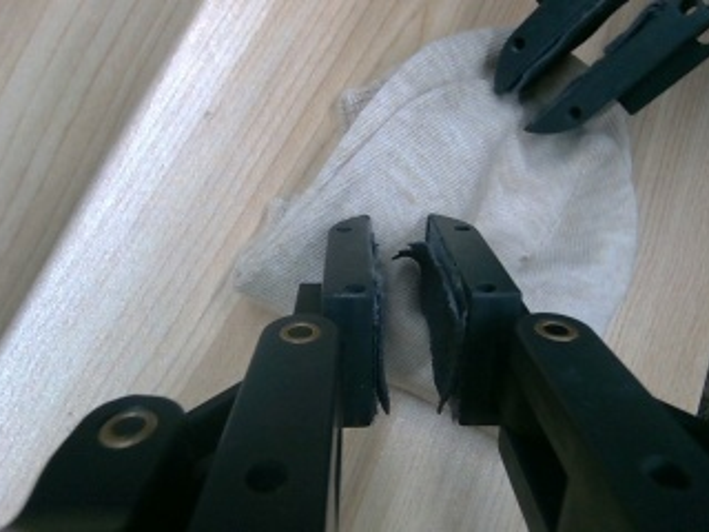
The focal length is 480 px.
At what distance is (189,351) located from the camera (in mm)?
118

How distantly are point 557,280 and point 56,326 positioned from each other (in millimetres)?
121

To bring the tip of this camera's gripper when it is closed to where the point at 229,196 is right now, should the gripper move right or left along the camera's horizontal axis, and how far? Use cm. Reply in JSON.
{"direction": "left", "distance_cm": 4.4}

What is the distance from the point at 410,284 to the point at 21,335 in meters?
0.091

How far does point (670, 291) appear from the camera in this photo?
0.141m

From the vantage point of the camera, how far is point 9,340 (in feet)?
0.369

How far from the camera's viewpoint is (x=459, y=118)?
111mm

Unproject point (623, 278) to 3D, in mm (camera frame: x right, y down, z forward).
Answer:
(67, 3, 117)

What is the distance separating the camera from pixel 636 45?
3.88 inches

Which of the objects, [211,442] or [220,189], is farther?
[220,189]

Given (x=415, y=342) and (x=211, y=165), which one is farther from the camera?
(x=211, y=165)

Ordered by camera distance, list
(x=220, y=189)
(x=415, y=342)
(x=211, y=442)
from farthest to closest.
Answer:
1. (x=220, y=189)
2. (x=415, y=342)
3. (x=211, y=442)

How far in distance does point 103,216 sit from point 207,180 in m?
0.027

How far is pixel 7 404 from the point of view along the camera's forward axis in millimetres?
110

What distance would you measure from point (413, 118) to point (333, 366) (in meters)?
0.064

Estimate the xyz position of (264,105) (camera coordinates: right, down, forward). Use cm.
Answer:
(-2.4, -4.4, 13.1)

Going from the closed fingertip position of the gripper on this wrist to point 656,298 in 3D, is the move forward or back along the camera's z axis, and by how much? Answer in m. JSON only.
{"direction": "forward", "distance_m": 0.027}

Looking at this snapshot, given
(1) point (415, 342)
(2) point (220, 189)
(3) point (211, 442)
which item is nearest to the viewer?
(3) point (211, 442)

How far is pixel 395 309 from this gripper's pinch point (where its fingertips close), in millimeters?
9

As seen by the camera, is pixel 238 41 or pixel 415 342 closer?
pixel 415 342

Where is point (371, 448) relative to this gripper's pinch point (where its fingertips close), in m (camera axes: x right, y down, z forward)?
(-0.008, 0.038, 0.007)

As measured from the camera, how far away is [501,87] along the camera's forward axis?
10.9 centimetres

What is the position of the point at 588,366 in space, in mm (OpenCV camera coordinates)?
(32, 14, 65)

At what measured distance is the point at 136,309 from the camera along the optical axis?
0.387ft

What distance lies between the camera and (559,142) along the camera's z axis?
0.399 feet

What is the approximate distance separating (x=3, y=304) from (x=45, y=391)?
2.3cm

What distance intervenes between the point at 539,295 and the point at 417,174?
0.043 meters
